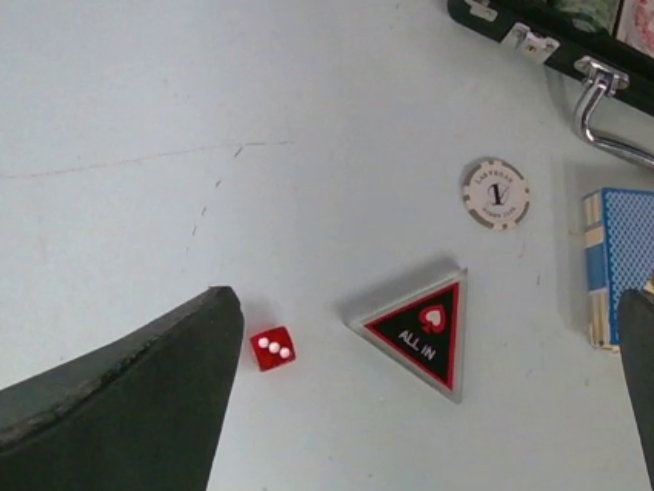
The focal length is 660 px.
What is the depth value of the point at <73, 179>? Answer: approx. 0.331m
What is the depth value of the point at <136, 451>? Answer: approx. 0.105m
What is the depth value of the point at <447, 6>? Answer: approx. 0.385m
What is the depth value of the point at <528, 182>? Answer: approx. 0.371m
